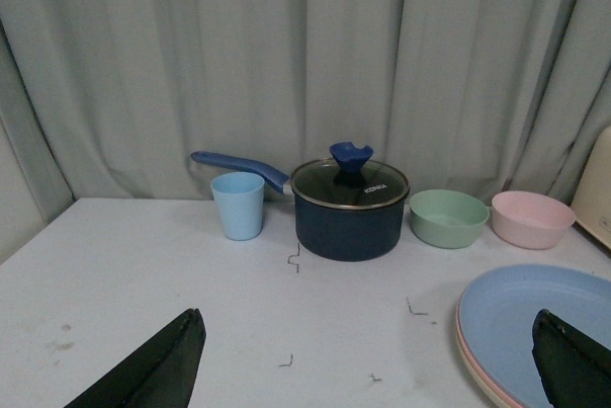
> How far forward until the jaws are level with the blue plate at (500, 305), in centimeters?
28.4 centimetres
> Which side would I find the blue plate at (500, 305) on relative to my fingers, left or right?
right
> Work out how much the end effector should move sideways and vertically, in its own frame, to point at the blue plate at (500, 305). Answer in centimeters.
19.9 centimetres right; 24.4 centimetres down
